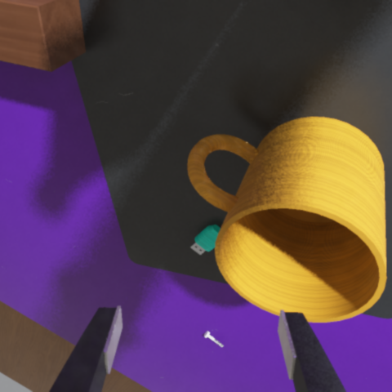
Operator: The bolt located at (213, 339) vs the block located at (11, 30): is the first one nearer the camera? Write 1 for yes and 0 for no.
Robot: 0
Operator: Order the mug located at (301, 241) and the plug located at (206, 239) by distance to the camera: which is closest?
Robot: The closer one is the mug.
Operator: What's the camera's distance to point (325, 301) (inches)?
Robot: 9.0 in or so.
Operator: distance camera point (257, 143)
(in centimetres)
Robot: Maybe 27.2 cm.
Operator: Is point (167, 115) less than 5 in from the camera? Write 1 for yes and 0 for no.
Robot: 0
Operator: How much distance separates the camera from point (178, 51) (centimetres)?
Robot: It's roughly 25.1 cm from the lens.
